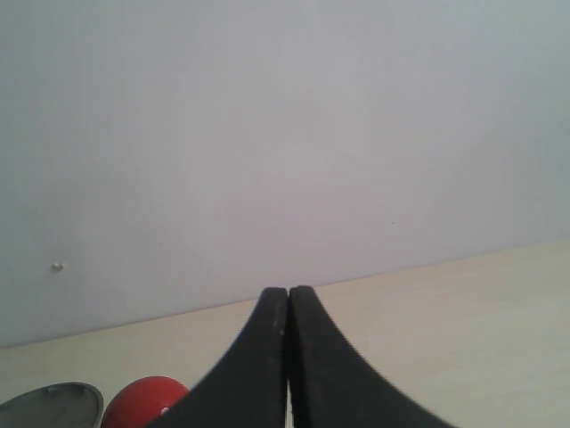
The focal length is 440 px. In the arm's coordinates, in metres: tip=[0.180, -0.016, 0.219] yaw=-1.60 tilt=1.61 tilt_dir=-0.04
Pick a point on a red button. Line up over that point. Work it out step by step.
Red button: at (143, 402)
Where the gripper would land: below the picture
Gap right in the picture ≈ -0.176 m
Gap up in the picture ≈ 0.229 m
Picture right, in the arm's axes = (cos(yaw), sin(yaw)) = (cos(-1.60), sin(-1.60)) = (-0.029, -1.000)
Picture up, in the arm's axes = (-sin(yaw), cos(yaw)) = (1.000, -0.029)
Move = gap right × picture right + gap up × picture up = -0.176 × (-0.029, -1.000) + 0.229 × (1.000, -0.029) = (0.234, 0.169) m
New position = tip + move = (0.180, -0.016) + (0.234, 0.169) = (0.414, 0.153) m
Length of the move = √(0.234² + 0.169²) = 0.289 m
Lined up before the move (within 0.02 m)? 0.289 ≥ 0.02, so no
